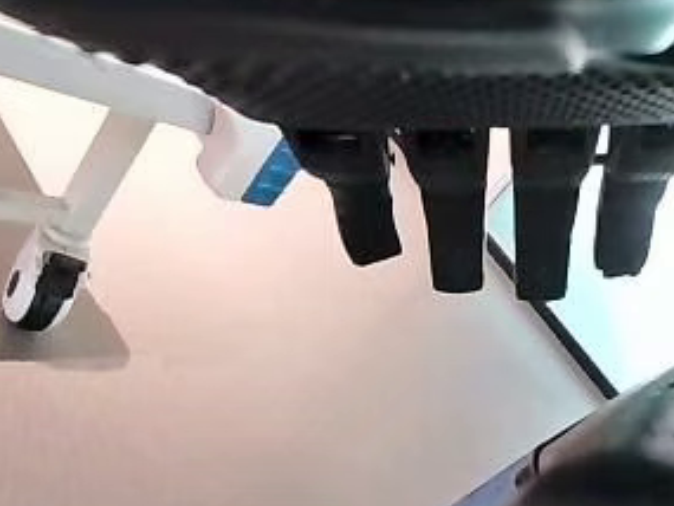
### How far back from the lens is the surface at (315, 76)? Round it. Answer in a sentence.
The camera is 8cm from the surface at (315, 76).

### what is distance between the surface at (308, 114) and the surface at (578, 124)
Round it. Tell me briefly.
Close to 3cm.

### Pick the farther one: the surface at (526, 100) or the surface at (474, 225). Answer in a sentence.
The surface at (474, 225) is more distant.

